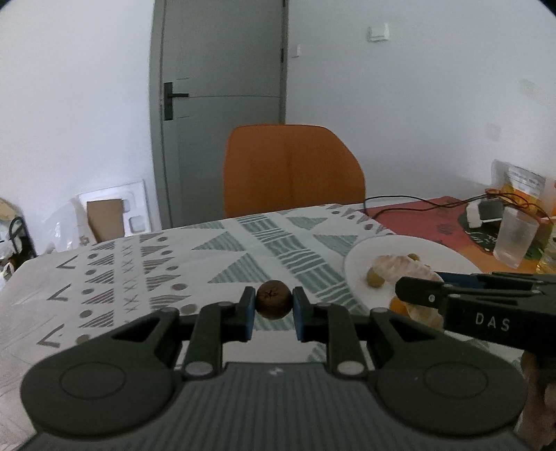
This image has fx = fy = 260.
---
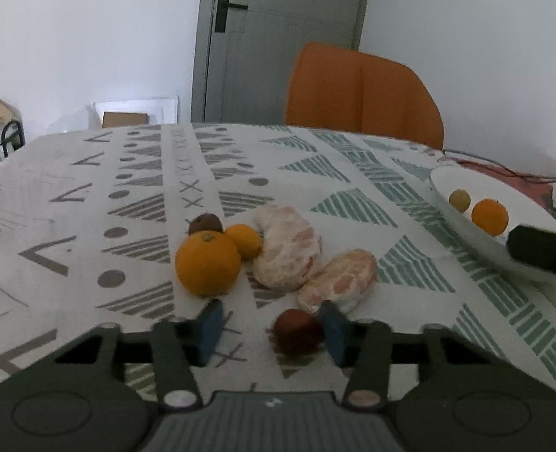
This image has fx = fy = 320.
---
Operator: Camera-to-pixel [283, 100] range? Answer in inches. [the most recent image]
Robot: ~64.2 inches
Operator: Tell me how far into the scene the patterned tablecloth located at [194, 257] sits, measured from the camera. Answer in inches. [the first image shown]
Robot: ~14.0 inches
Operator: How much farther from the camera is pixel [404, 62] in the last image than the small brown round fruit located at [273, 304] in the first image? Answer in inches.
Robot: 42.6 inches
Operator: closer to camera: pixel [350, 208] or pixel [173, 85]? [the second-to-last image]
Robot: Pixel [350, 208]
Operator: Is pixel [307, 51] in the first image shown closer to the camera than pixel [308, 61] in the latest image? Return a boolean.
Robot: False
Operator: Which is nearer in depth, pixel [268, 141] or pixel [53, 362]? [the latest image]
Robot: Pixel [53, 362]
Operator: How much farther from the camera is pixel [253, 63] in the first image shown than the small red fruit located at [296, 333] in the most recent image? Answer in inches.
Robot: 50.1 inches
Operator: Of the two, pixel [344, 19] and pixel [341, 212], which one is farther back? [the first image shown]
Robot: Pixel [344, 19]
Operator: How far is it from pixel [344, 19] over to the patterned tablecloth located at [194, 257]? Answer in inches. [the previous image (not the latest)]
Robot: ~52.3 inches
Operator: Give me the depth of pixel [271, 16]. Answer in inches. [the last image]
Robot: ~53.4 inches
